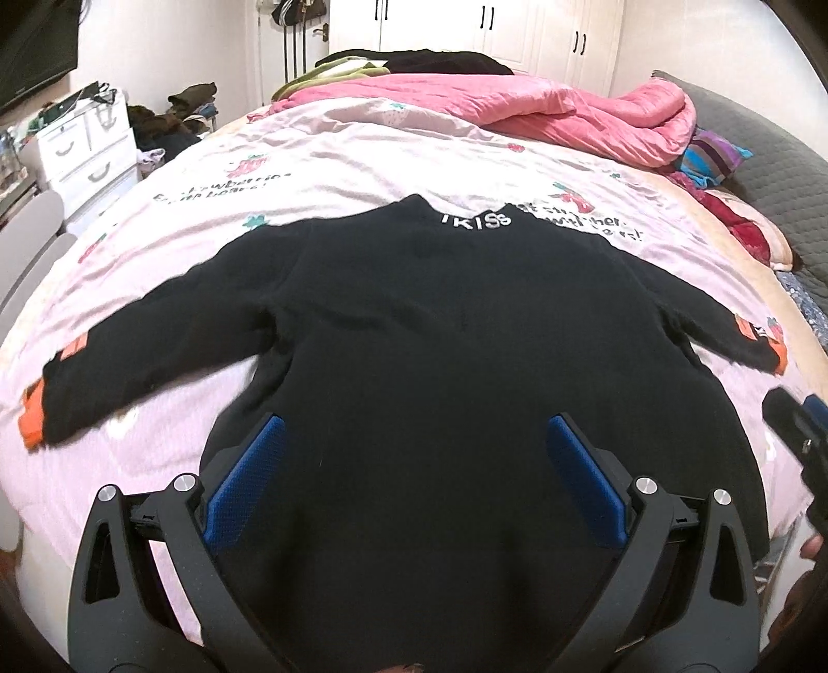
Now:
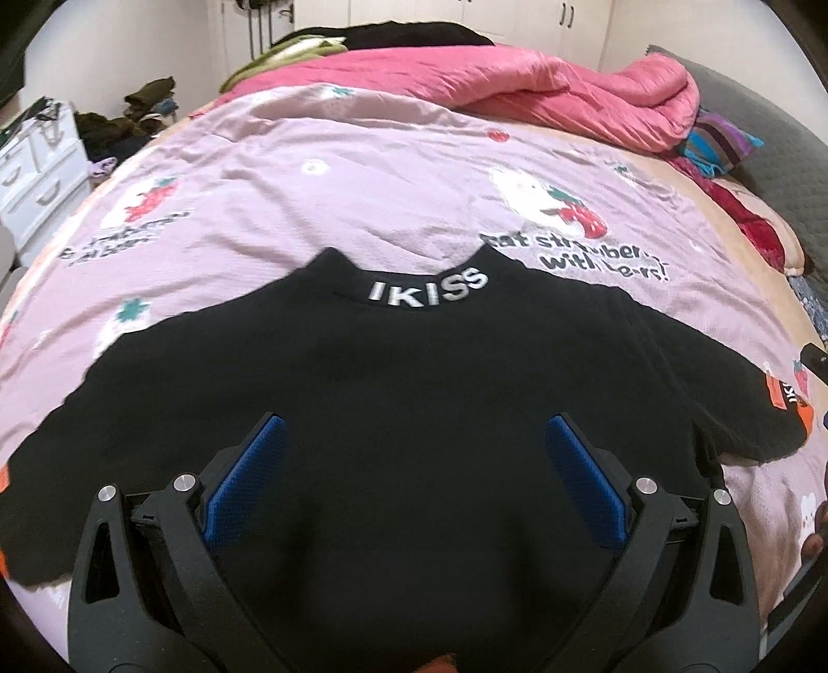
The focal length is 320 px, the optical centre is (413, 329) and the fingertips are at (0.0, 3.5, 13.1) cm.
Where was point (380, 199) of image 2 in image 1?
[435, 178]
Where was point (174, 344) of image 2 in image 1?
[311, 231]
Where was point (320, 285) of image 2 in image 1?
[413, 211]
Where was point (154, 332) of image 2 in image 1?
[291, 226]
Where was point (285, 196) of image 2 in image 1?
[371, 169]
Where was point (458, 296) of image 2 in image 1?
[494, 225]
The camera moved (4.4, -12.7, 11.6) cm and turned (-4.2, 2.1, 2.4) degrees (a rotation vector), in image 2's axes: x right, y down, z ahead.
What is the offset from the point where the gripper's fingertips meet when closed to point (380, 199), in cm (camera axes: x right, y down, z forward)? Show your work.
Same point in image 1: (435, 178)
Lens distortion: too large to triangulate
Estimated depth ≈ 31.4 cm
Right of the camera ≈ -3.5 cm
Down from the camera ≈ -13.6 cm
Offset = (right, down, depth) - fingertips = (-3.5, -13.6, 31.4) - (0.0, 3.5, 13.1) = (-3.5, -17.1, 18.3) cm
Between the fingers? no
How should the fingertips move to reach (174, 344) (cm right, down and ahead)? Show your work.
Same point in image 1: (311, 231)
Lens distortion: too large to triangulate
Estimated depth ≈ 17.2 cm
Right of the camera ≈ -16.2 cm
Down from the camera ≈ 1.0 cm
Offset = (right, down, depth) - fingertips = (-16.2, 1.0, 17.2) - (0.0, 3.5, 13.1) = (-16.2, -2.5, 4.1) cm
Between the fingers? no
